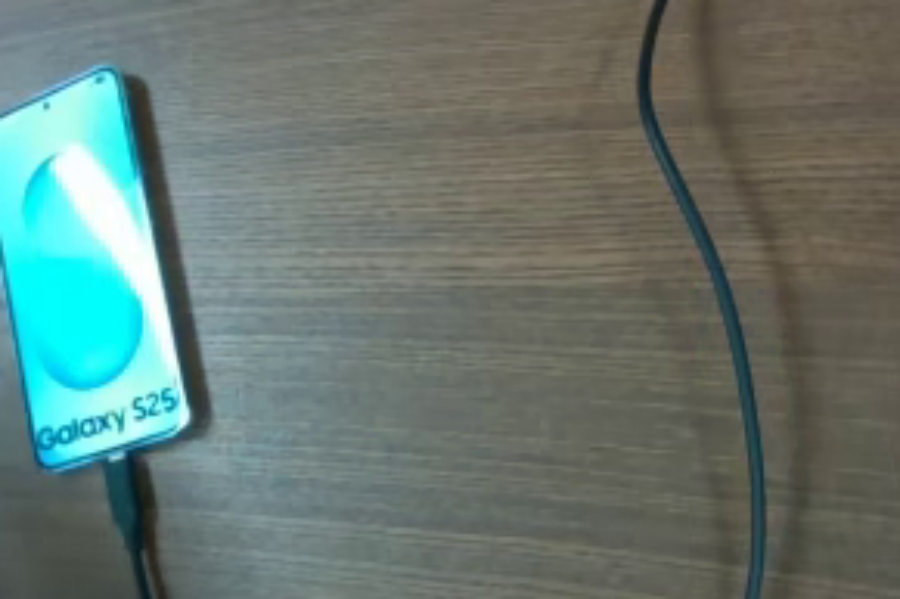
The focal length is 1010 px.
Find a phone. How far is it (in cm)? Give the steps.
Pixel: (63, 166)
Edge pixels: (43, 95), (117, 450)
Size in the image = sqrt((117 - 43)^2 + (450 - 95)^2) = 363 px
Real size: about 14.3 cm
Depth = focal length * real size / size in the image = 1010 * 14.3 / 363 = 39.8 cm
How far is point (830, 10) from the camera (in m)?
0.306
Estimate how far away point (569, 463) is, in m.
0.324
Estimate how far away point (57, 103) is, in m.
0.388
